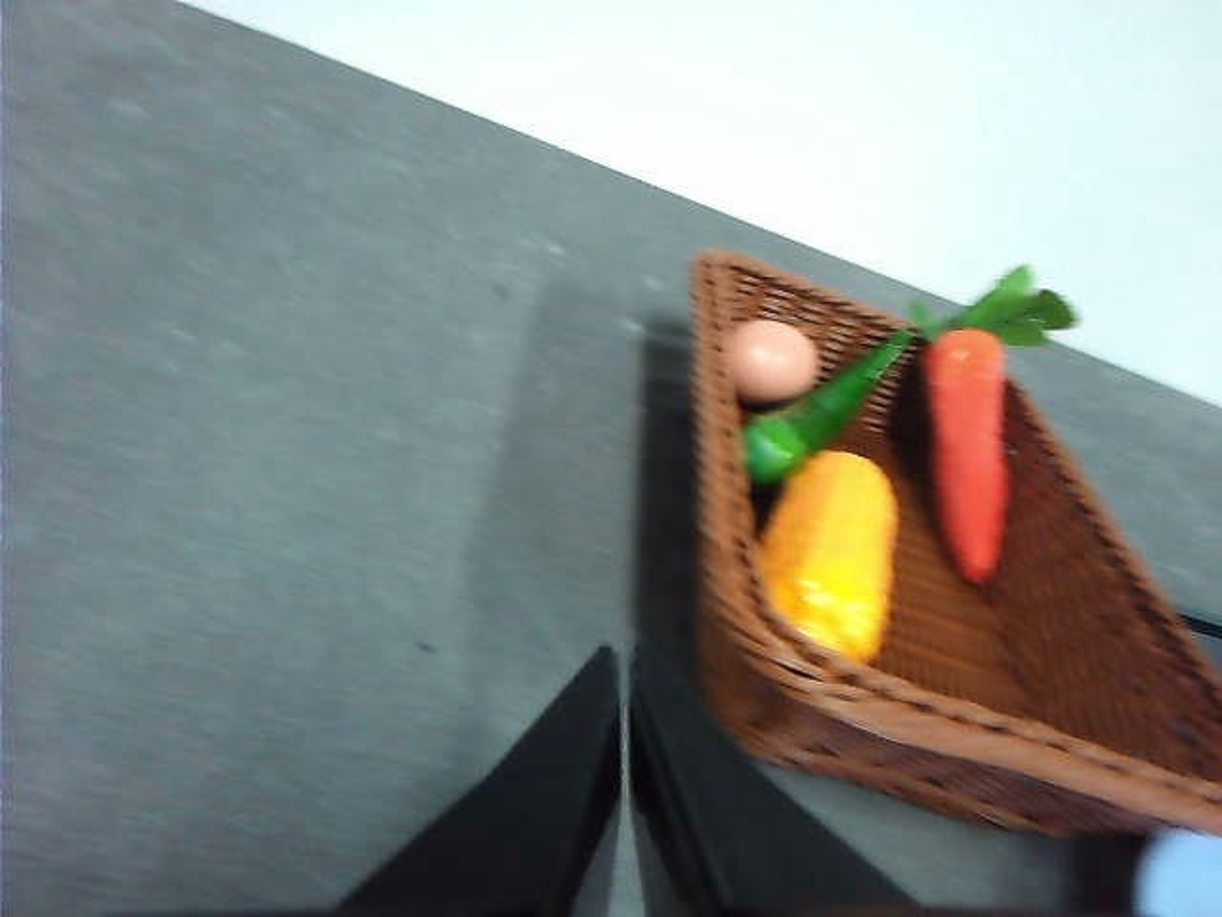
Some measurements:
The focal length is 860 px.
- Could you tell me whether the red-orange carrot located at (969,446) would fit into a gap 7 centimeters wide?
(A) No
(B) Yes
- B
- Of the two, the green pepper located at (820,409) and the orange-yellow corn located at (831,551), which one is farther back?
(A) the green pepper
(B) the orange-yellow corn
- A
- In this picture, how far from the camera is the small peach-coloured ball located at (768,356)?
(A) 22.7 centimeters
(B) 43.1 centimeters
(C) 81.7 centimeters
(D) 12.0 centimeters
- B
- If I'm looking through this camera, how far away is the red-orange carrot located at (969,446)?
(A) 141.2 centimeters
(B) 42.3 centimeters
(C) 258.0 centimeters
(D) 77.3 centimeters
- B
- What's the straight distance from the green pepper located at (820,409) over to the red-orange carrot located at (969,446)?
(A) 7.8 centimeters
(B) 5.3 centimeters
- A
